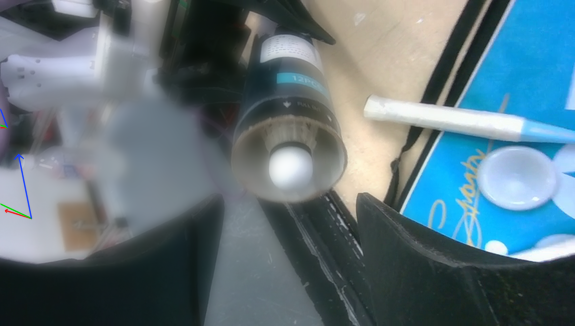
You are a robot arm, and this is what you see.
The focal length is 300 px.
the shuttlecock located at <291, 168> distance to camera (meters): 0.15
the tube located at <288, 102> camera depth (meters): 0.16
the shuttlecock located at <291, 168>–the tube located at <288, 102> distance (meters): 0.04
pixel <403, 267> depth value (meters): 0.09
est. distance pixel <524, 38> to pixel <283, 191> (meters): 0.31
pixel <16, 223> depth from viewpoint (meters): 2.12
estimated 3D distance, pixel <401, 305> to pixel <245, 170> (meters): 0.11
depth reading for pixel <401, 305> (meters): 0.09
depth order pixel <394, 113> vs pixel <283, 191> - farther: pixel <394, 113>
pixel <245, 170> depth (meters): 0.18
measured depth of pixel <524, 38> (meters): 0.30
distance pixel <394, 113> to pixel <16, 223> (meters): 2.82
